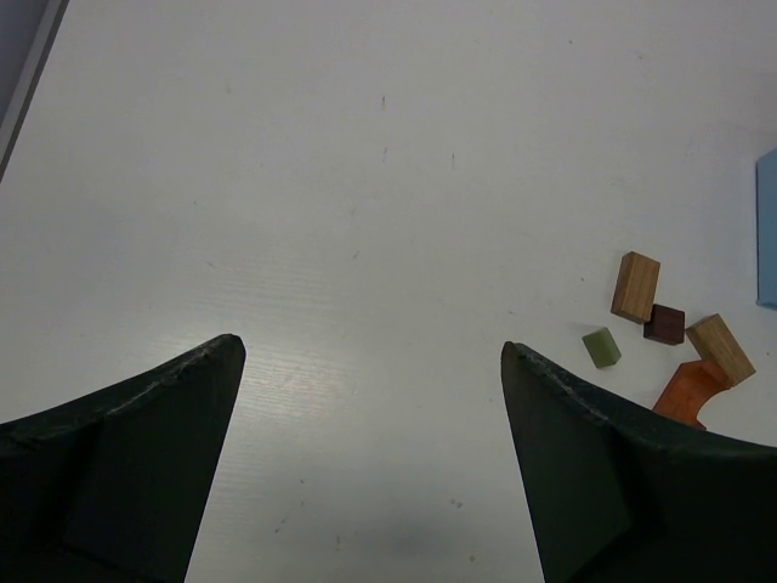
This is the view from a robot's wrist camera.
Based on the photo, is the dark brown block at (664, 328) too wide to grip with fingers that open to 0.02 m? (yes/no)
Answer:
Yes
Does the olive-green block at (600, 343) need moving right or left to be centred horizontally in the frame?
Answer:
left
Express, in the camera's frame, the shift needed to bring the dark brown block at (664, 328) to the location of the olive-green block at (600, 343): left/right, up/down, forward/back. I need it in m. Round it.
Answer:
left by 0.06, down by 0.01, back by 0.01
